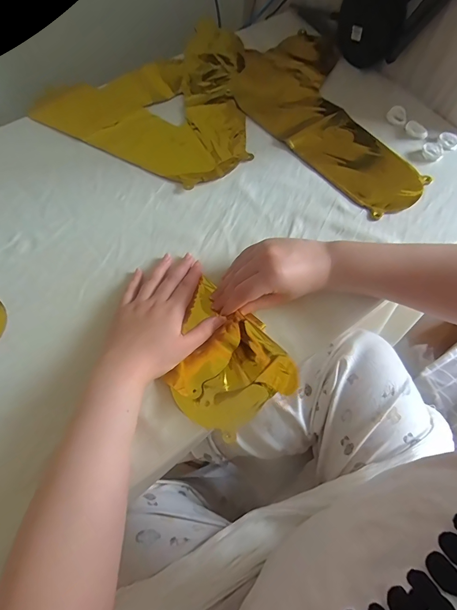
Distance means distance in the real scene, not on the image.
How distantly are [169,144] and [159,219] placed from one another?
0.137 meters

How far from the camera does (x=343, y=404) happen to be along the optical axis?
0.531 m

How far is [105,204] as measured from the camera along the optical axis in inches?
18.81

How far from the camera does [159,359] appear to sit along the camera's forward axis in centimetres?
35.4

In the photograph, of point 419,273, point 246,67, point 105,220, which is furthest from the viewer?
point 246,67

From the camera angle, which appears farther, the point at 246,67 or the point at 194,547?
the point at 246,67

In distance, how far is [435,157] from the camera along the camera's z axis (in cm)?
51.5

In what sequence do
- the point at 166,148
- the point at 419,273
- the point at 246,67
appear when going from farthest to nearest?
the point at 246,67
the point at 166,148
the point at 419,273

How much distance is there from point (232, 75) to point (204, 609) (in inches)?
31.84

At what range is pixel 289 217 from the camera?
0.471 meters

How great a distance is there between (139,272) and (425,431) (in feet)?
1.578

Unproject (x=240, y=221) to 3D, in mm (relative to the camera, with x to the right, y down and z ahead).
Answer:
(16, -115, 470)

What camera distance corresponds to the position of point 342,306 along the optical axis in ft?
1.348

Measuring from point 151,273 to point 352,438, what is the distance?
0.389 m

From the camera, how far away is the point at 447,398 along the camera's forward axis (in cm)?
70.8

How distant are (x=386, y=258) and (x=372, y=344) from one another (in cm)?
22.3

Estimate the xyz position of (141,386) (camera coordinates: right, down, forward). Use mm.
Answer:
(-87, 82, 340)

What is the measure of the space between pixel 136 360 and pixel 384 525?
0.873 feet

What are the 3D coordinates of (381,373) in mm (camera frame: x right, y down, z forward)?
(238, 107, 528)

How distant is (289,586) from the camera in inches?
11.28

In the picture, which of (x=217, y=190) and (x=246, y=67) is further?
(x=246, y=67)

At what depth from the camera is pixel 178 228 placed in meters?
0.462
